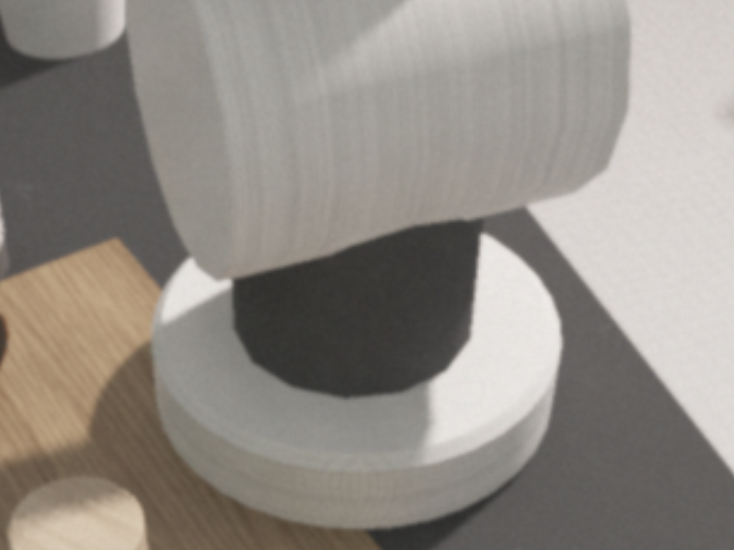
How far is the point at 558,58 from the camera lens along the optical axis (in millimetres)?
409

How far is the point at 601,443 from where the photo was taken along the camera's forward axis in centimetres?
51.4

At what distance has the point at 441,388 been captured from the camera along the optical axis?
482 mm

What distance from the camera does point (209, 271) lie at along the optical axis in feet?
1.428

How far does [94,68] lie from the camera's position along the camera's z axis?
2.302 ft

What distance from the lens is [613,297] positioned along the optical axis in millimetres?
1993
